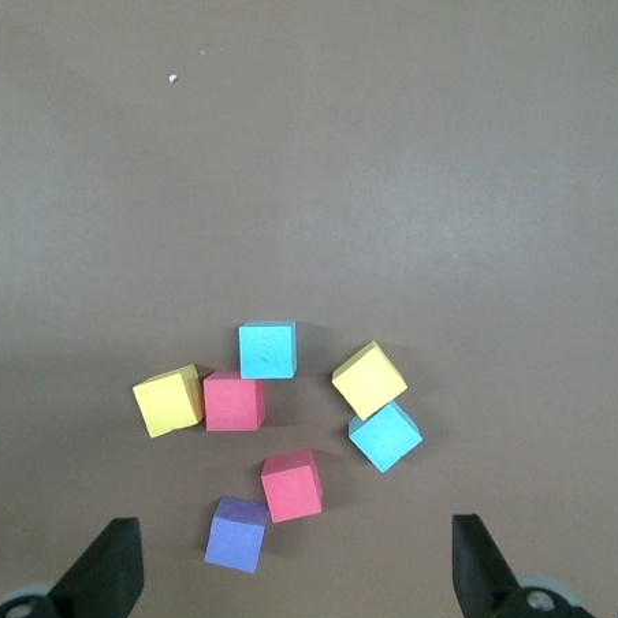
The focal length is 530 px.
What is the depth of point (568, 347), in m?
0.639
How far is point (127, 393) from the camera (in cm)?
66.1
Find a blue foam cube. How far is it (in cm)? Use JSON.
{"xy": [267, 342], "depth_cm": 58.9}
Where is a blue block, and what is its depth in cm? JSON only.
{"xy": [388, 434], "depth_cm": 59.7}
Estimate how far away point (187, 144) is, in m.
0.623
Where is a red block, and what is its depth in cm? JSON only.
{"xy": [234, 399], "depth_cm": 59.4}
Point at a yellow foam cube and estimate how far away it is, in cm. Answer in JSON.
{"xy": [367, 379], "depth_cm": 59.0}
